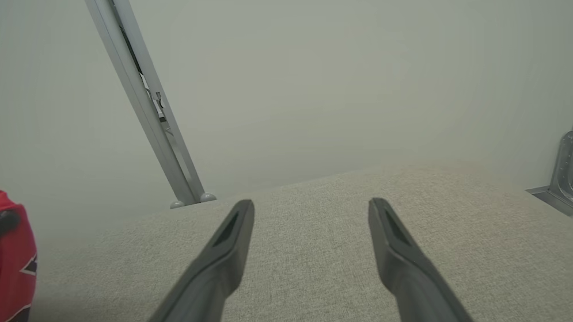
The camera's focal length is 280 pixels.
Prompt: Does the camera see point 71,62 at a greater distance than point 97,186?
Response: no

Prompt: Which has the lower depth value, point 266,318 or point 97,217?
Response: point 266,318

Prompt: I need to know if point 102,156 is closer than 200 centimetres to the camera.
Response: yes

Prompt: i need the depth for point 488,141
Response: 68.6 centimetres

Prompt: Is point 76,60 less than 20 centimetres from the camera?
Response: no

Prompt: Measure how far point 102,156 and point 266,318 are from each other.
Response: 63.4 centimetres

